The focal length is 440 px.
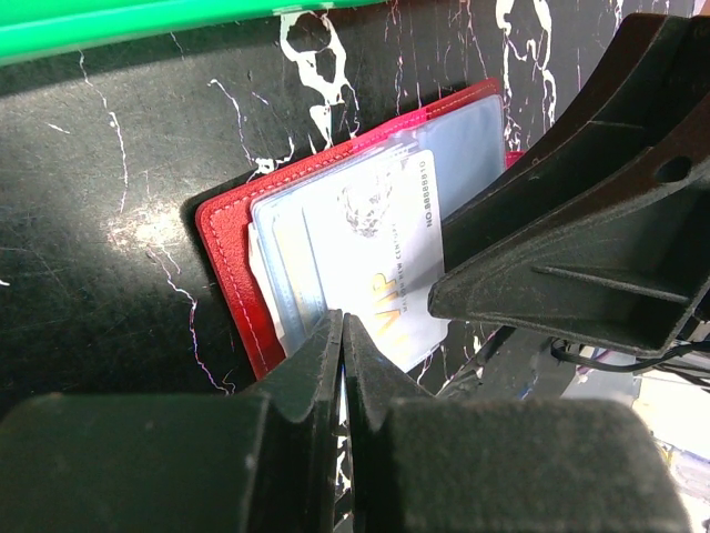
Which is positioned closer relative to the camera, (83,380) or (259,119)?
(83,380)

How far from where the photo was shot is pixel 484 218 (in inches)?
6.64

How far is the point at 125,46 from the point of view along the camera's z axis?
99 millimetres

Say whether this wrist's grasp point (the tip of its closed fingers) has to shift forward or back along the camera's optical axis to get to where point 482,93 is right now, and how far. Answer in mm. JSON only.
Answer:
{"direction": "forward", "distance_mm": 46}

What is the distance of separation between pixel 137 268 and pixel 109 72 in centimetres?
4.6

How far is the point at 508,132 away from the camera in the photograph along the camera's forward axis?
235 mm

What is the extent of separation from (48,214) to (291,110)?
0.073 m

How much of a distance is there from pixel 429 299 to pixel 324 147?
0.207ft

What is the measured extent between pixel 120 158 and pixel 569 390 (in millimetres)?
452

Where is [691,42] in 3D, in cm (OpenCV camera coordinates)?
(11.4, -7.5, 14.3)

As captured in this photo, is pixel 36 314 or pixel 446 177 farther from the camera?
pixel 446 177

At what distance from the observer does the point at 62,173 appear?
0.096m

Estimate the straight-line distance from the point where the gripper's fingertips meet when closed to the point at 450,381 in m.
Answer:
0.126

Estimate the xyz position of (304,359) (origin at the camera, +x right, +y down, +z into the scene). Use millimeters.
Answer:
(-10, 20, 98)

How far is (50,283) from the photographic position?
0.322 ft

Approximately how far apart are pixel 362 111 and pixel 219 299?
8.3cm

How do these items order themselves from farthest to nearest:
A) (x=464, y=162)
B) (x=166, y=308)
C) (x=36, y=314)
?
1. (x=464, y=162)
2. (x=166, y=308)
3. (x=36, y=314)

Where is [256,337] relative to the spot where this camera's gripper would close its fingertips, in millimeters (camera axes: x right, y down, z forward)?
(-26, 3, -14)

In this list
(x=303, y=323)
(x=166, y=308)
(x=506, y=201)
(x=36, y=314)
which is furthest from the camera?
(x=506, y=201)

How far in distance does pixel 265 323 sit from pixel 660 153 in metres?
0.127

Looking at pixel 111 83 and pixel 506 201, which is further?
pixel 506 201

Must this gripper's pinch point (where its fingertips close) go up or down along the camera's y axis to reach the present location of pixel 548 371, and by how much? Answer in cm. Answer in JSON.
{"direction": "down", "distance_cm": 6.9}

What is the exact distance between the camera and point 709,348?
1.145 feet

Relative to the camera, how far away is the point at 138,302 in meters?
0.113

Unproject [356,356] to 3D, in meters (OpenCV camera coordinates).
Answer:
(0.002, 0.020, 0.100)

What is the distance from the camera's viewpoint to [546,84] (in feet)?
0.845

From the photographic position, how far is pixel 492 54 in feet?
0.686
